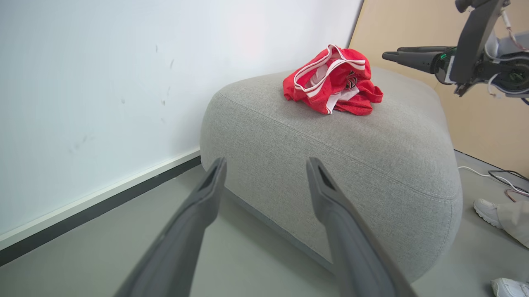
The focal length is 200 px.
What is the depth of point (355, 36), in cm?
110.0
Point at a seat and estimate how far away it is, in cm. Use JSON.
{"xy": [351, 165], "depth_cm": 33.0}
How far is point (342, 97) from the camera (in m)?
0.411
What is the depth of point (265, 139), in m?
0.391
